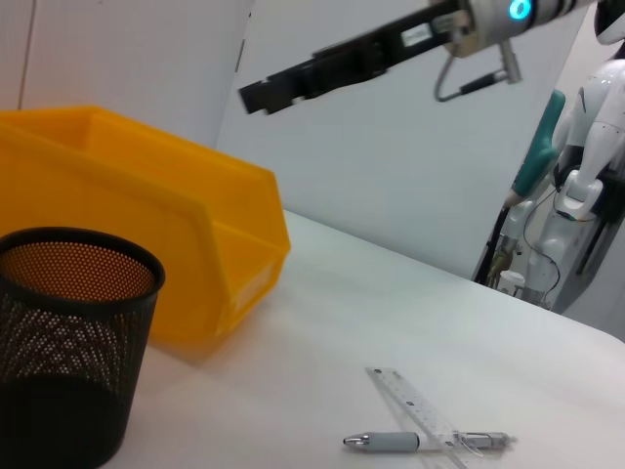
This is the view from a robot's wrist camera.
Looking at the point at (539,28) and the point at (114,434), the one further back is the point at (539,28).
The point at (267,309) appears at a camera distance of 0.544 meters.
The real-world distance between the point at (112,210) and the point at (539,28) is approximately 0.562 meters.
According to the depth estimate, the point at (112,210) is 0.414 meters from the camera.
